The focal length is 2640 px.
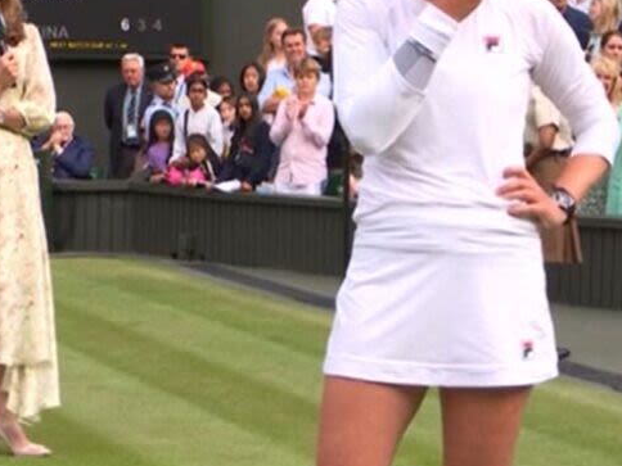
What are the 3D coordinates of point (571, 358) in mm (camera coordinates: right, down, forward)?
(1404, 680, 14213)

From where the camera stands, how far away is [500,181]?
5.55 metres

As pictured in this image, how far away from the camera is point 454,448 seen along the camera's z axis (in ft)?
18.5

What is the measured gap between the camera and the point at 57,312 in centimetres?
1568

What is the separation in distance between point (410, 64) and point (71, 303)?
36.4 ft

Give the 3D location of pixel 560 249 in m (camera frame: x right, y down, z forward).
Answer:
(0.59, 0.04, 6.19)

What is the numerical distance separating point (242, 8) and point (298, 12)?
0.56m

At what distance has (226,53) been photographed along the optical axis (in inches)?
1029

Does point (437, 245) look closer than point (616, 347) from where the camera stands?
Yes

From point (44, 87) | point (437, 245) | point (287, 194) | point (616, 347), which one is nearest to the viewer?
point (437, 245)

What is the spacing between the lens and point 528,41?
5.66m

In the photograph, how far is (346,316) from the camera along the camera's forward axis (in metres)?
5.61

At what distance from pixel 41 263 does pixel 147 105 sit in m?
13.2

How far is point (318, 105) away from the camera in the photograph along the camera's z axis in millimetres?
19826

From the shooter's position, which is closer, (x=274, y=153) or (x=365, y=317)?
(x=365, y=317)

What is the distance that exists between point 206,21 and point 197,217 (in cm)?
566

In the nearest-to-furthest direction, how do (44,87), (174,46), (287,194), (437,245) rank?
(437,245), (44,87), (287,194), (174,46)

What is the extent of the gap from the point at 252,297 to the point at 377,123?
11703 millimetres

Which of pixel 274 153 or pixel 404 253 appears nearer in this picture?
pixel 404 253

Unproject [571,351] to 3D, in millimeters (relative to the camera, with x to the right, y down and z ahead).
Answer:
(1435, 652, 14525)

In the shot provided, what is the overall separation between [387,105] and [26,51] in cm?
447

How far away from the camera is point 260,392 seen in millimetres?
12139

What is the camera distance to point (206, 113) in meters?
21.5
